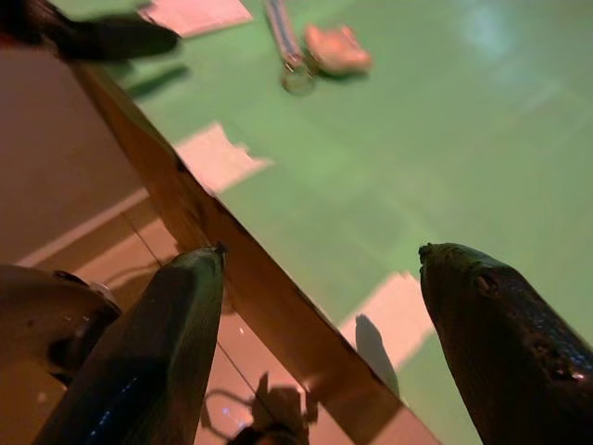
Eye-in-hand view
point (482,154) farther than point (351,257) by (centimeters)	4
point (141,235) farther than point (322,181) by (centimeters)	59
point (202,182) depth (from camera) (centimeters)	23
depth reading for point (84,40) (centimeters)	21
